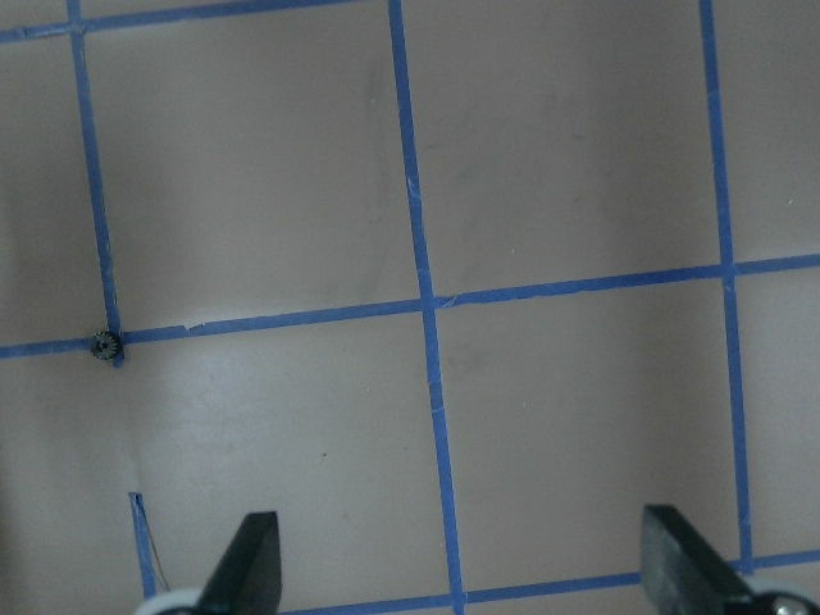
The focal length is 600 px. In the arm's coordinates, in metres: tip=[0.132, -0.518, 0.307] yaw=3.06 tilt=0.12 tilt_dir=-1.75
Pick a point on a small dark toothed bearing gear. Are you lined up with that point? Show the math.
Small dark toothed bearing gear: pixel (106, 345)
Spot straight below the gripper: (425, 382)
Offset right in the image ≈ -0.248 m
Offset up in the image ≈ 0.037 m
Image right, in the arm's axes = (cos(yaw), sin(yaw)) = (cos(3.06), sin(3.06)) = (-0.997, 0.082)
Image up, in the arm's axes = (-sin(yaw), cos(yaw)) = (-0.082, -0.997)
Move = offset right · image right + offset up · image up = -0.248 · (-0.997, 0.082) + 0.037 · (-0.082, -0.997) = (0.244, -0.057) m
New position = tip + move = (0.132, -0.518) + (0.244, -0.057) = (0.376, -0.575) m
Length of the move = √(0.244² + (-0.057)²) = 0.251 m
Lined up (within 0.02 m)? 0.251 ≥ 0.02, so no
